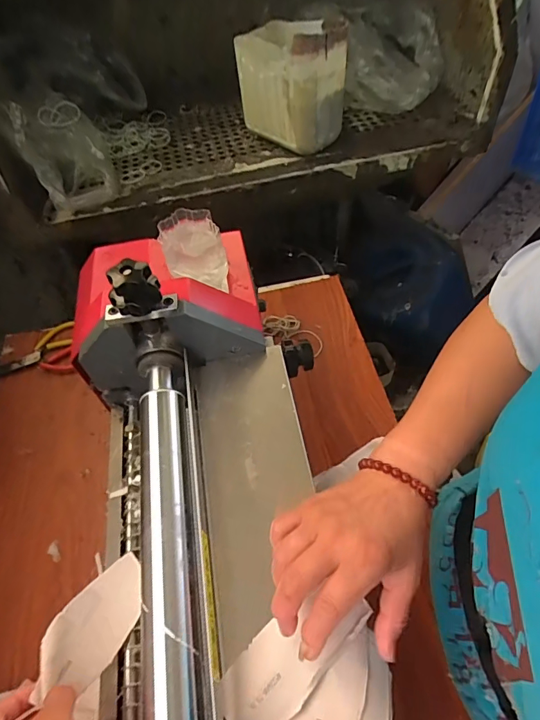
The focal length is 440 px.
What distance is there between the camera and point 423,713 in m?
0.457

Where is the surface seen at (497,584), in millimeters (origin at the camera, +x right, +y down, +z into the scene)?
(146, 145, 285)

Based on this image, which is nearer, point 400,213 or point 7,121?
point 7,121

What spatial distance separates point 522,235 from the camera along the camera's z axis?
1.535 metres

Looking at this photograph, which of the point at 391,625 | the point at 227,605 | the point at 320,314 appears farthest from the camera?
the point at 320,314

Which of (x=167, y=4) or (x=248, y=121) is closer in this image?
(x=248, y=121)

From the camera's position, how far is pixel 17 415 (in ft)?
2.275

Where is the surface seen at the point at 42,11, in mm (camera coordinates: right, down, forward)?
(-409, -625, 793)

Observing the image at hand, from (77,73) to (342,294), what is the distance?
2.355 feet

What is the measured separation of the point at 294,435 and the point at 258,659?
0.618ft

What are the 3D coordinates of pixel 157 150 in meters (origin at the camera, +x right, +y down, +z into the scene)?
(-0.246, -0.460, 0.968)

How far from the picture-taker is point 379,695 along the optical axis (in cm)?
31.9

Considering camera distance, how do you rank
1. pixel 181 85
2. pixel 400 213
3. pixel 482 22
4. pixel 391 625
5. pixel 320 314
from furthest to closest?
pixel 400 213 > pixel 181 85 > pixel 482 22 > pixel 320 314 > pixel 391 625

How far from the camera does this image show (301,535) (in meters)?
0.328

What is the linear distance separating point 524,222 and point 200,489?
1584 mm

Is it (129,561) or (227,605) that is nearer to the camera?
(227,605)

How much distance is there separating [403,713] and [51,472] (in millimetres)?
531

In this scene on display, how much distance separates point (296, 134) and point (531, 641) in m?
0.855

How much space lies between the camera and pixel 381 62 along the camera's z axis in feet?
3.060

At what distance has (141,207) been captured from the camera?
84.6cm

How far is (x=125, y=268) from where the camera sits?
1.296ft

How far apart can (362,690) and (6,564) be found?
1.548ft

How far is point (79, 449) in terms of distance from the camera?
659 millimetres
